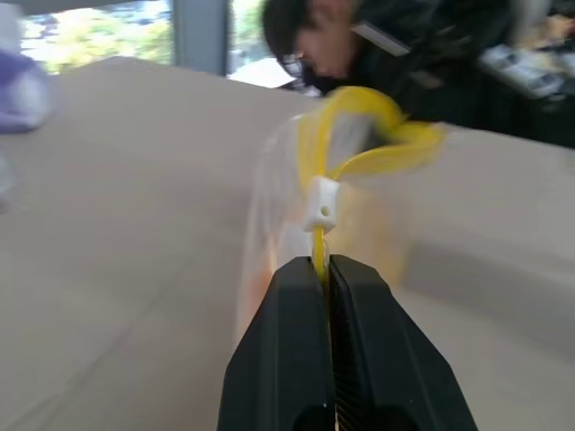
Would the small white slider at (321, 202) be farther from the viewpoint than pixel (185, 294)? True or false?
false

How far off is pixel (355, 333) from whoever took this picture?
67 mm

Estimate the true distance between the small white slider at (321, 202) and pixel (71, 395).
197 mm

